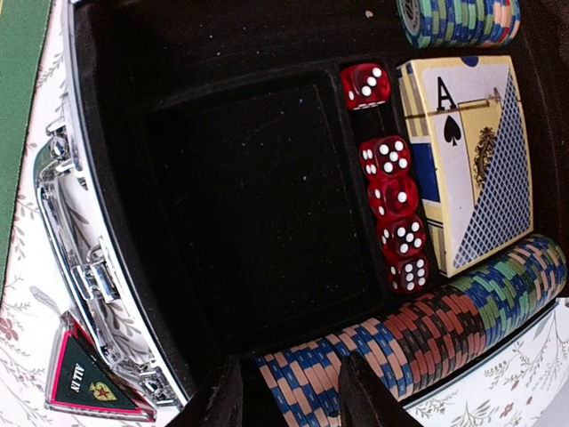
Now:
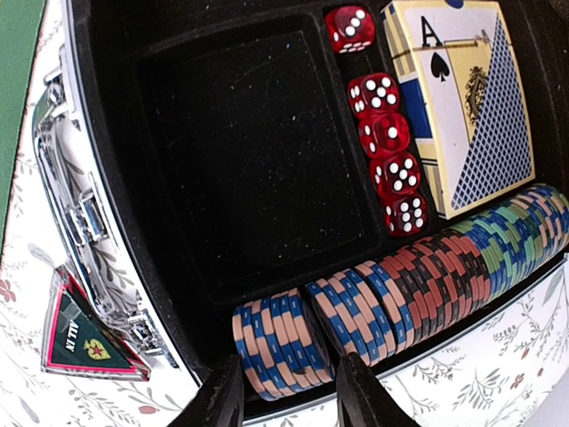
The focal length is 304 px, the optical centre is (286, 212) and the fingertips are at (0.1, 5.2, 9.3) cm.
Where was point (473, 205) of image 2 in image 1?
[473, 262]
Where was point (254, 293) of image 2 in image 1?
[264, 348]
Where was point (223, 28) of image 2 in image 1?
[237, 84]
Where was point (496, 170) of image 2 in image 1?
[497, 227]
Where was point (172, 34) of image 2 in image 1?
[182, 87]
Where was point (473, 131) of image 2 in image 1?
[479, 193]
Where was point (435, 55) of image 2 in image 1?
[448, 119]
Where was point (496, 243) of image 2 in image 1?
[493, 300]
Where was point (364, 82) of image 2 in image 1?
[378, 146]
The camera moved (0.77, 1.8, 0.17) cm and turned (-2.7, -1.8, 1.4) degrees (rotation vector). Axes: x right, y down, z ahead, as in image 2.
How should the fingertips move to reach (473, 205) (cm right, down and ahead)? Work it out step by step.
Same point in image 1: (473, 262)
Lens distortion: too large to triangulate
Depth by eye ≈ 11.4 cm
Right of the camera ≈ 8.1 cm
Down from the camera ≈ -0.3 cm
Offset = (right, down, depth) - fingertips = (8.1, -0.3, 11.4) - (0.1, 5.2, 9.3) = (8.0, -5.5, 2.1) cm
If I closed now, would that point be between the fingertips? no
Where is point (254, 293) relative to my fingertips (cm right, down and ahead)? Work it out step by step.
Same point in image 1: (264, 348)
Lens distortion: too large to triangulate
Depth by eye ≈ 11.1 cm
Right of the camera = (x - centre x) × depth / focal length = (254 - 286) × 11.1 / 304 = -1.2 cm
Down from the camera = (y - centre y) × depth / focal length = (293 - 212) × 11.1 / 304 = 3.0 cm
Offset = (right, down, depth) - fingertips = (-1.2, 3.0, 11.1) - (0.1, 5.2, 9.3) = (-1.3, -2.2, 1.8) cm
If I closed now, would that point be between the fingertips? no
